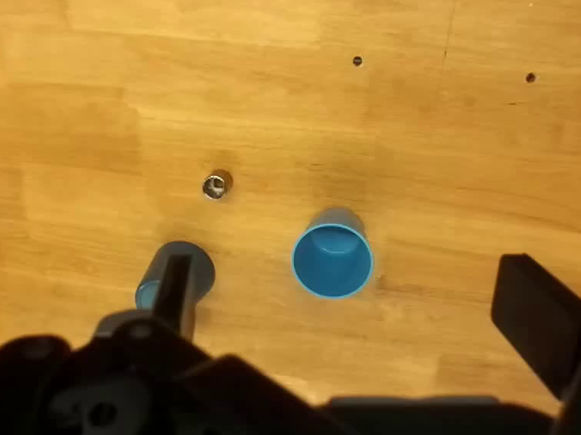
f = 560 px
Distance of the spot at (555, 58) from the lens?
Answer:
52.6 cm, roughly.
Locate a bright counter and estimate the distance from the camera (centimetres).
Answer:
(247, 89), 57.7 cm
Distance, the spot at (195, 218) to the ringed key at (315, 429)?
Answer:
I can't spot any ringed key.
Work out how far the spot at (406, 163) is from the camera's viewpoint.
Answer:
57.9 cm, roughly.
